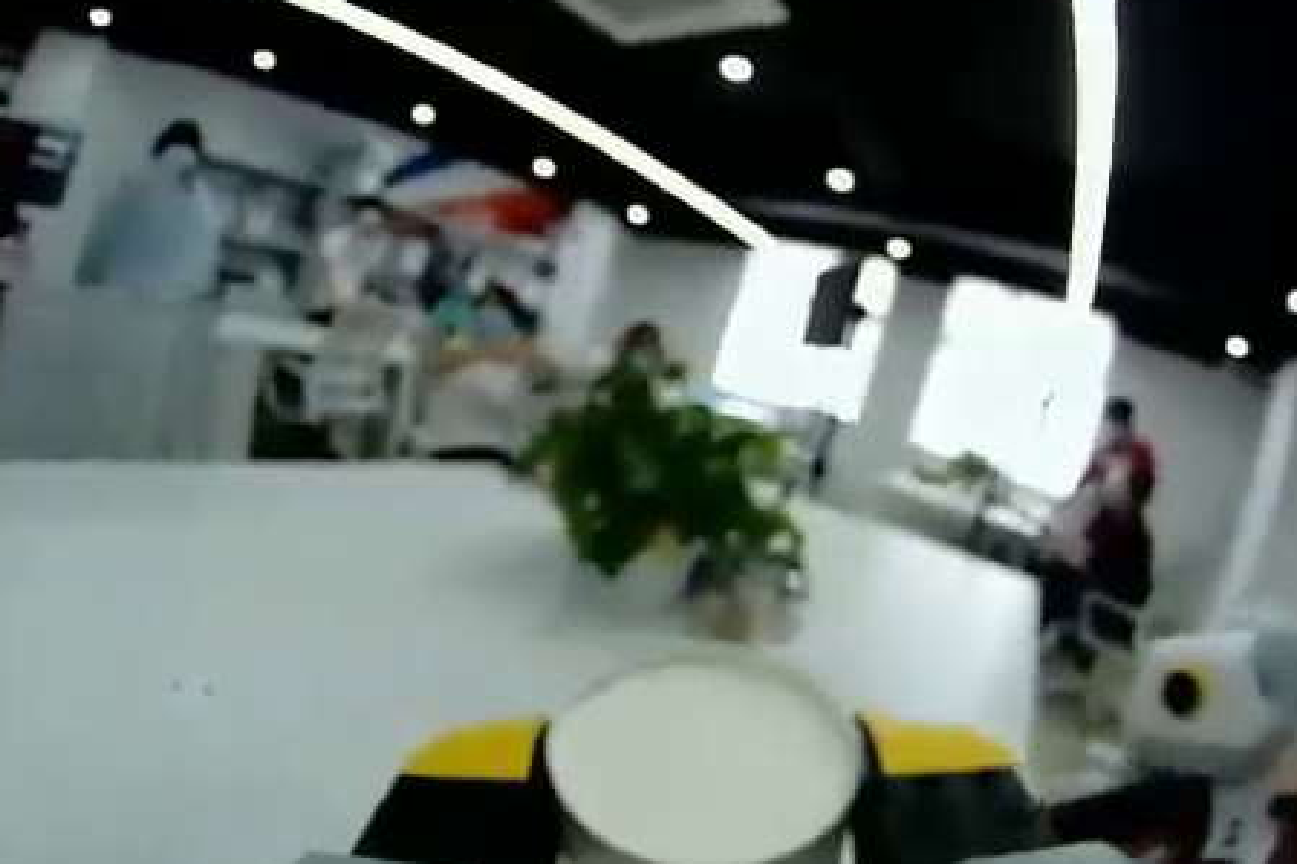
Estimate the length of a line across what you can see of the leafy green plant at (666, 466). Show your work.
Physical span ≈ 32.6 cm
Opposite edges: (536, 476), (781, 458)
Span in the image = √((781 − 536)² + (476 − 458)²) = 246 px
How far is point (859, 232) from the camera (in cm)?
514.3
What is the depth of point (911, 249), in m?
5.207
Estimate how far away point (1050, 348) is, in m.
4.573
